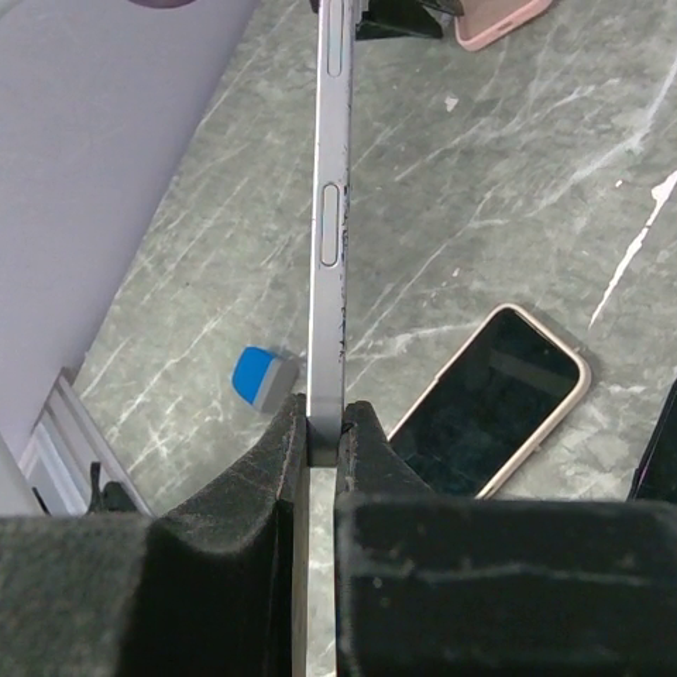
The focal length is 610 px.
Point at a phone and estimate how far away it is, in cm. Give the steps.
Position in the image: (512, 381)
Endpoints: (443, 368), (535, 447)
Size in pixels = sqrt((535 - 443)**2 + (447 - 368)**2) = 121 px
Actual size ~ 7.7 cm
Distance = focal length * actual size / size in pixels = 610 * 7.7 / 121 = 38.8 cm
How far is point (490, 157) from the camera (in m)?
0.42
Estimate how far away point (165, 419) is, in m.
0.59
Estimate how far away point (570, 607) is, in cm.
3.1
